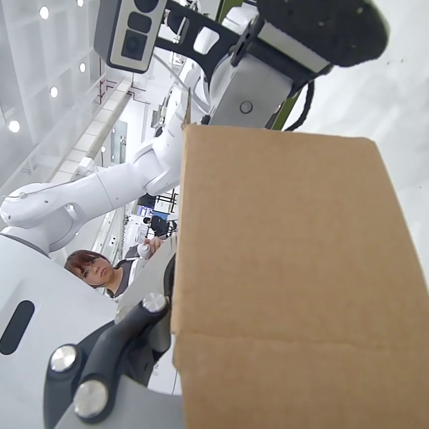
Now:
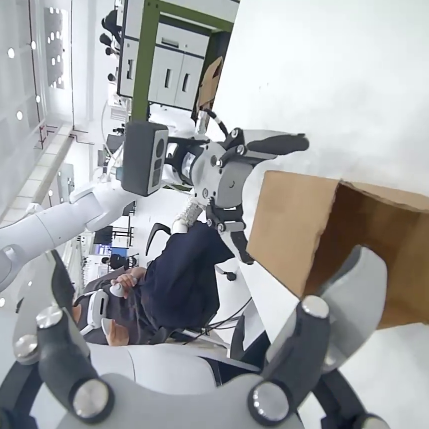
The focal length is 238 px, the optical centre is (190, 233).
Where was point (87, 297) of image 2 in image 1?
[129, 262]
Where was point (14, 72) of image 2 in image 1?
[81, 22]
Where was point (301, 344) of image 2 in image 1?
on the gripper
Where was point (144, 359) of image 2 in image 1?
hidden
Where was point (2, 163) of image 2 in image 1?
[62, 114]
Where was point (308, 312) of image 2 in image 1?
moved
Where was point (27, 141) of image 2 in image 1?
[87, 94]
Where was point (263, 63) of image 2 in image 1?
[394, 36]
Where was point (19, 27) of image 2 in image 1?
out of view
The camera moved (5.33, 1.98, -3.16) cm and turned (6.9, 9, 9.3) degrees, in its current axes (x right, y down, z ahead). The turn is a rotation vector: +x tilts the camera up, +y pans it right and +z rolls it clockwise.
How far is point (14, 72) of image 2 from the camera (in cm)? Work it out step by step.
In image 1: (81, 22)
Lens distortion: too large to triangulate
Estimated depth ≈ 518.0 cm
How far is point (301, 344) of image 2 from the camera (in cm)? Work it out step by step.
In image 1: it moves with the camera, so can't triangulate
Estimated depth ≈ 6.6 cm
